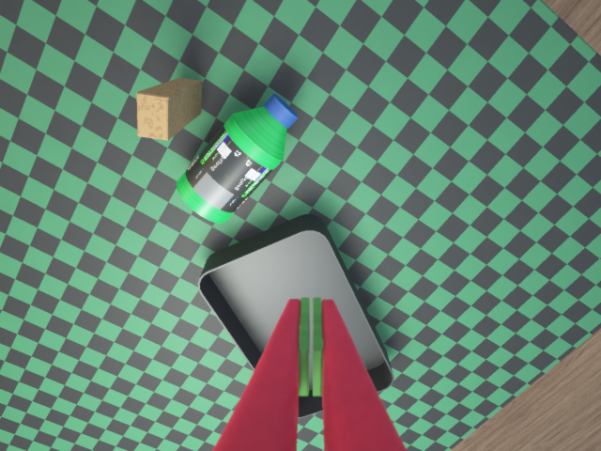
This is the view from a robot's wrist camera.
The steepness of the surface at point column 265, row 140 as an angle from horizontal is 37°.
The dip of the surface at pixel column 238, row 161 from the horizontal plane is 4°.
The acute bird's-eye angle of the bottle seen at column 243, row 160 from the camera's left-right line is 47°.
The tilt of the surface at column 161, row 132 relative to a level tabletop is 1°.
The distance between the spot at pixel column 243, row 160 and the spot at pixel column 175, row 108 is 7.4cm.
